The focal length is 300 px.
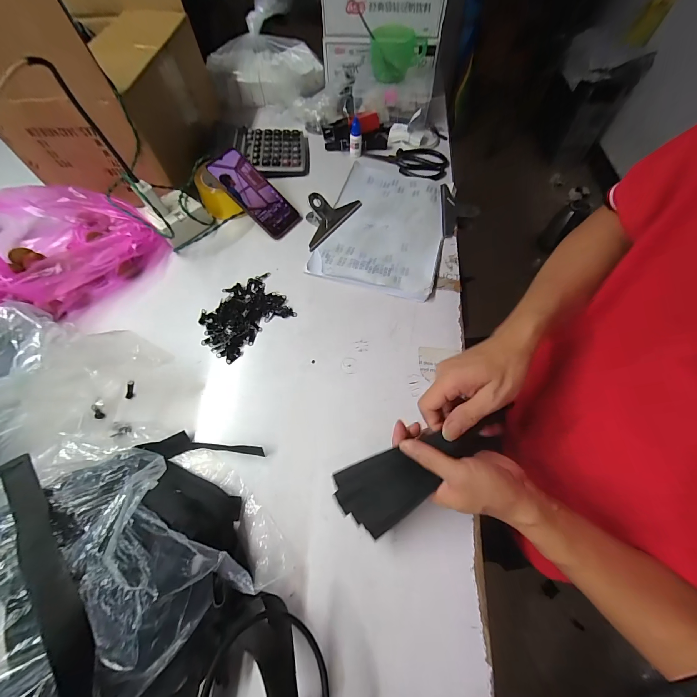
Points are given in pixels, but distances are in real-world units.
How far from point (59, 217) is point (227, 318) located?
39.3cm

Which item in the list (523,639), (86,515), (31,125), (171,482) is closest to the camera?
(86,515)

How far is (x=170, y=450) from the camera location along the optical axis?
1.239 ft

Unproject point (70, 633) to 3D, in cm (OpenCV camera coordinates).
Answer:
(-20.4, 20.9, 22.2)

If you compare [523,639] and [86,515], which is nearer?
[86,515]

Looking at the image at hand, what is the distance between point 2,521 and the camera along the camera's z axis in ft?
0.919

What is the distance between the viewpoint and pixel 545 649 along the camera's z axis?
81.3 cm

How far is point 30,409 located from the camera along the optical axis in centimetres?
35.4

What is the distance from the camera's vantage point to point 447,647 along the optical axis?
28.8 centimetres

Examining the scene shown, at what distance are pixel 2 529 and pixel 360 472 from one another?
33.5cm

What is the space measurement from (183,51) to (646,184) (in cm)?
80.3

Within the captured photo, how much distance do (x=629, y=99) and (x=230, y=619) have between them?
2.620m

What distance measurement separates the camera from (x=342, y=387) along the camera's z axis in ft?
1.358

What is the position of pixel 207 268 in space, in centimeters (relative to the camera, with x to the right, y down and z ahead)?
(-24.8, -14.0, 53.1)

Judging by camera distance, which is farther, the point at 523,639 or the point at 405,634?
the point at 523,639

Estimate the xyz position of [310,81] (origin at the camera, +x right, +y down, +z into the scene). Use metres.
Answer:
(-0.100, -0.710, 0.802)

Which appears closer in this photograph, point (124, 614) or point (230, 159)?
point (124, 614)

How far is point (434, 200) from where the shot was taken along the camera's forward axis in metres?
0.588

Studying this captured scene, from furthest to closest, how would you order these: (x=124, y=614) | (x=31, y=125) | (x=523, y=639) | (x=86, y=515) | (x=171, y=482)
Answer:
1. (x=523, y=639)
2. (x=31, y=125)
3. (x=171, y=482)
4. (x=86, y=515)
5. (x=124, y=614)

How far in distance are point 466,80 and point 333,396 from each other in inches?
91.29

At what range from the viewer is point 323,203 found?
552 mm

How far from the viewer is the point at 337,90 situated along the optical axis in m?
0.750

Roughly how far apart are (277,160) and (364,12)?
0.397m
